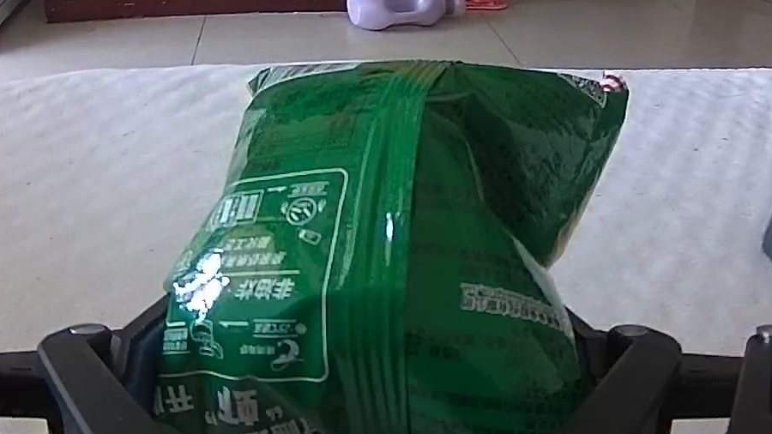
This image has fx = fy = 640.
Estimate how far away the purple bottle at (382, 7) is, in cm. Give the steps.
Actual size ≈ 28.9 cm
Edge pixels: (346, 7), (448, 7)
Apparent size = 448 - 346 = 102 px
Distance = focal length * actual size / apparent size = 640 * 28.9 / 102 = 181.3 cm
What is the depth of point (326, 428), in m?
0.092
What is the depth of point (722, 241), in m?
0.293
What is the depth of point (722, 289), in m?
0.263
